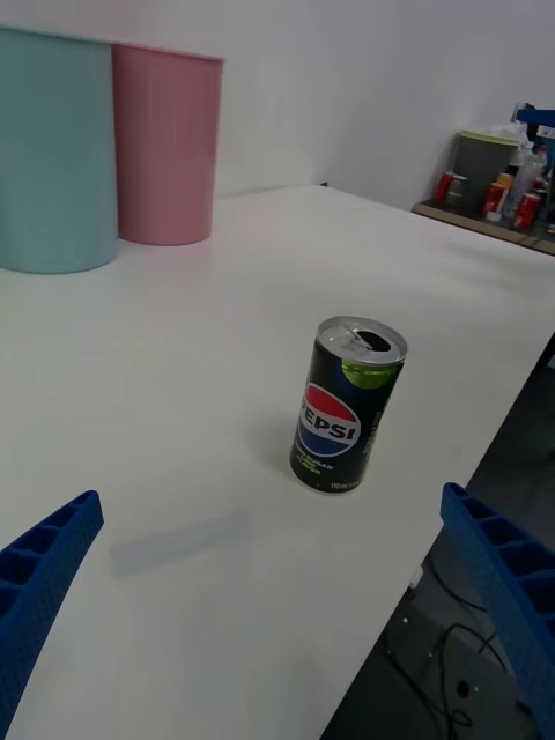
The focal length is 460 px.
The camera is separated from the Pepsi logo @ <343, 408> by 25.4 centimeters.
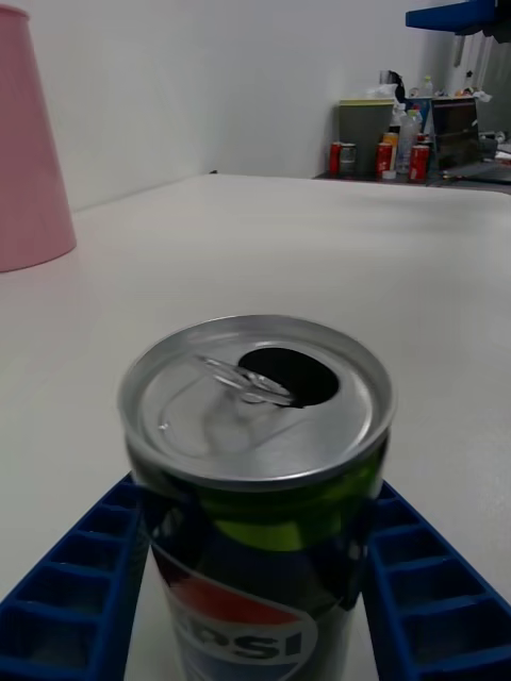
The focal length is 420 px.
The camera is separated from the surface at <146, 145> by 74.9 centimeters.
